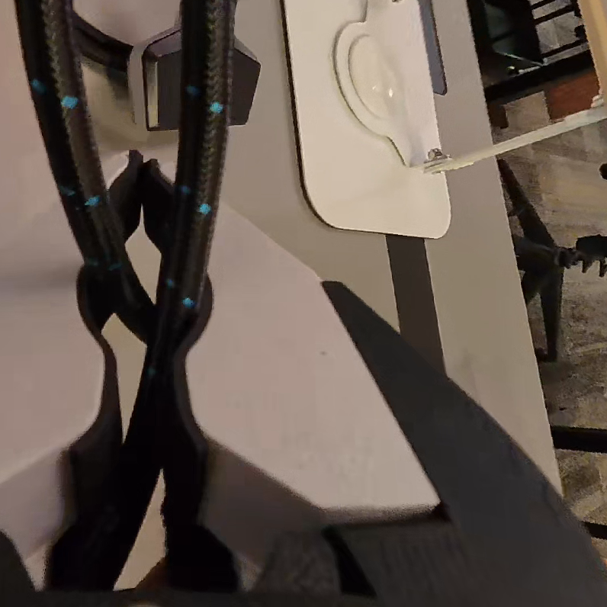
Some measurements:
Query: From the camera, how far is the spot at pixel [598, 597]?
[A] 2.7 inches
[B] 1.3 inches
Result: [A]
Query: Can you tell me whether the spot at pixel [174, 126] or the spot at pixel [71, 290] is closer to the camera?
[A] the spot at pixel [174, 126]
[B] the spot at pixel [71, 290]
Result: [B]
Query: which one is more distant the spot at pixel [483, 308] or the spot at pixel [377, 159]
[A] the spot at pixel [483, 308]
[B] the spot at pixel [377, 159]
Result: [A]
